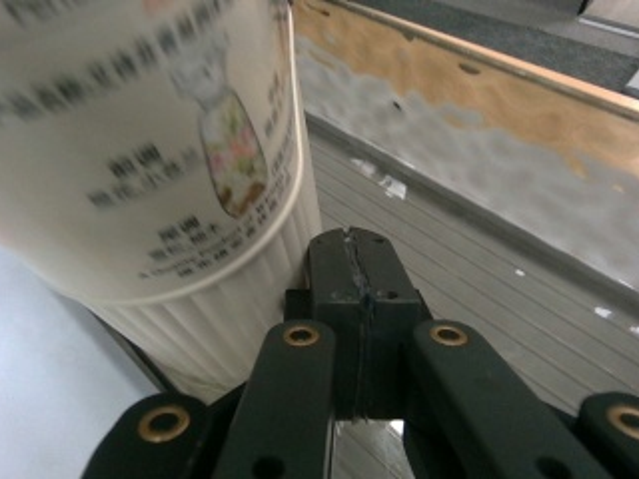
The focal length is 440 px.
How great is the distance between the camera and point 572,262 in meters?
0.191

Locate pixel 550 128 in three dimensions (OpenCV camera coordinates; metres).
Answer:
(0.083, -0.040, 0.158)

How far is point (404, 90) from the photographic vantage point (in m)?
0.196

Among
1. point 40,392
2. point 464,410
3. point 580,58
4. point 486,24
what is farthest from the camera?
point 486,24

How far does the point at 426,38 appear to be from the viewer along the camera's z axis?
0.169m

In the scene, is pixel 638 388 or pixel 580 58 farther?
pixel 580 58

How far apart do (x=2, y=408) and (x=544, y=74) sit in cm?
24.9

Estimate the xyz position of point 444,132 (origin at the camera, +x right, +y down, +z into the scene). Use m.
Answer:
(0.056, -0.048, 0.197)

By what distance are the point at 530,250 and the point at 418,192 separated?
5.8 centimetres

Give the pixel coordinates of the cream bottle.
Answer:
(134, 150)

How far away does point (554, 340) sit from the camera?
175 millimetres

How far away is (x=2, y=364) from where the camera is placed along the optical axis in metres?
0.191

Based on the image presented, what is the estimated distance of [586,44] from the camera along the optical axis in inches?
49.22

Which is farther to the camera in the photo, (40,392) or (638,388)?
(40,392)

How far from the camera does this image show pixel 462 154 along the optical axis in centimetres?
19.9

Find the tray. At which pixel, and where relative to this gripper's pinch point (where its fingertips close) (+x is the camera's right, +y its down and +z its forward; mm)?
[528,290], offset (83, 15, 74)

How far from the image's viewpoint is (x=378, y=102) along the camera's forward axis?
8.46 inches

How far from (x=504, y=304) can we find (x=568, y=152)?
0.214 feet

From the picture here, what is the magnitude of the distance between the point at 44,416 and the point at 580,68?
1424 millimetres
